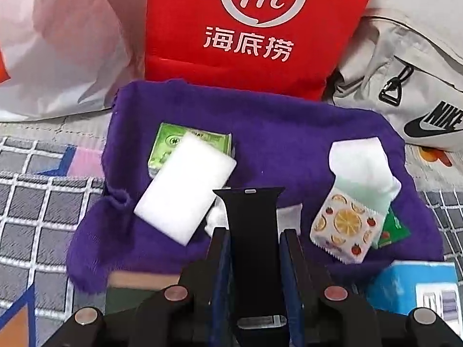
Which side should I shove the orange-print tissue pack seen at x=347, y=223 from, left or right, so it slides out of the frame across the more distant side edge?
right
If they were matching objects, which would take up fewer pixels in this wrist-camera shot, the short black watch strap seen at x=256, y=247 or the white sponge block seen at x=187, y=194?
the white sponge block
Would pulling the blue wet-wipe pack seen at x=427, y=300 toward the orange-print tissue pack seen at x=347, y=223 mean dragging it to the right in the image?
no
Always grabbing the rightmost remaining item in view, which of the blue wet-wipe pack seen at x=427, y=300 or the short black watch strap seen at x=256, y=247 gets picked second?
the short black watch strap
